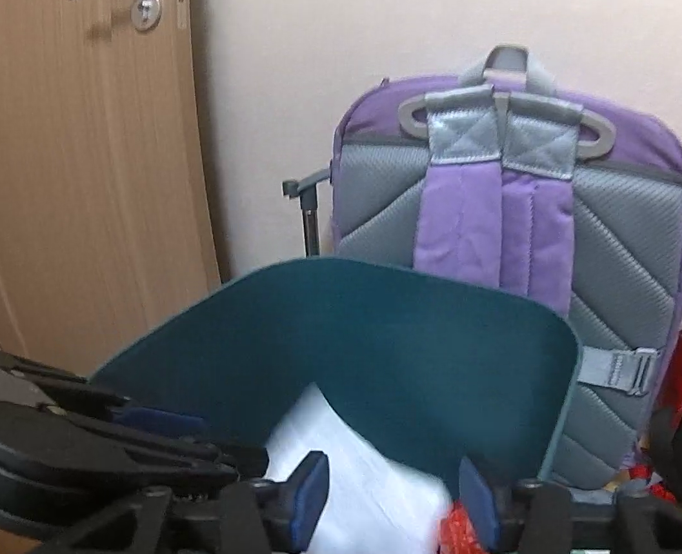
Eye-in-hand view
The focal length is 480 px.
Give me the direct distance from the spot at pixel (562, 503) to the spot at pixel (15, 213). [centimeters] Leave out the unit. 105.2
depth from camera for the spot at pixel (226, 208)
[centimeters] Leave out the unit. 78.1
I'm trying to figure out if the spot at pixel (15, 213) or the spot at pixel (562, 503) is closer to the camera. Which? spot at pixel (562, 503)
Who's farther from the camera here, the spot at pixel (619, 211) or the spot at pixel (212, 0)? spot at pixel (212, 0)
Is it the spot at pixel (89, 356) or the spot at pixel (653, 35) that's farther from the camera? spot at pixel (89, 356)
